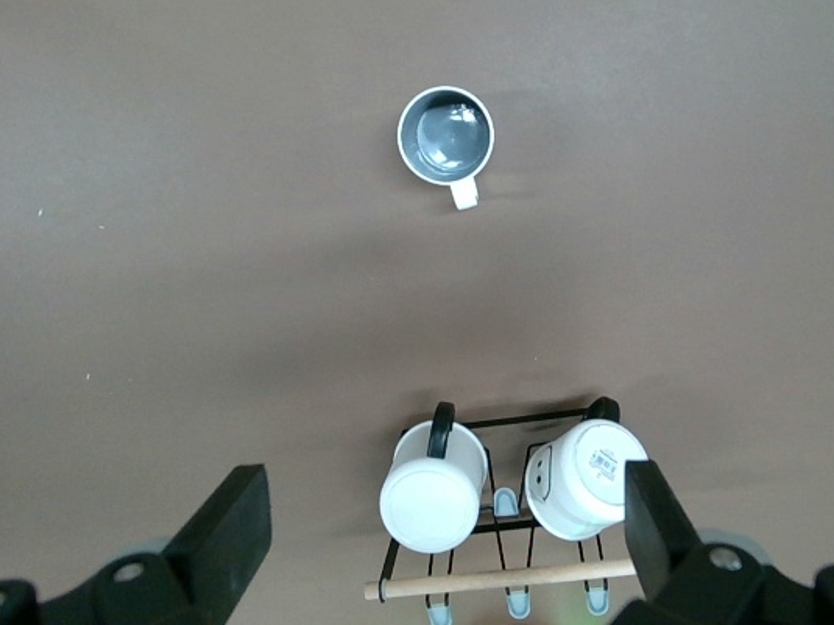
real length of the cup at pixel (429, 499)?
11.4 cm
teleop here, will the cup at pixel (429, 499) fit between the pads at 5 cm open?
no
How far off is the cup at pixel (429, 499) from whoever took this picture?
50.6 cm
